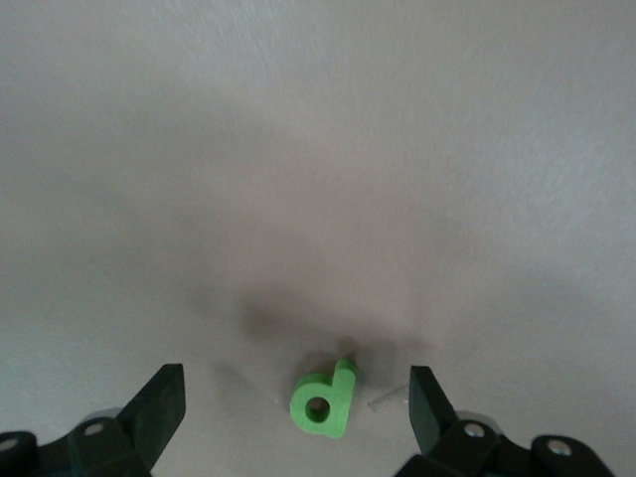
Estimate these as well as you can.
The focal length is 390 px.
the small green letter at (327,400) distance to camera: 156 millimetres
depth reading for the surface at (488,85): 133 millimetres
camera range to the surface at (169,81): 145 millimetres
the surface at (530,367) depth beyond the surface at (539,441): 51 millimetres
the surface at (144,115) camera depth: 148 millimetres
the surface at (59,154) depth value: 155 millimetres
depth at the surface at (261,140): 145 millimetres
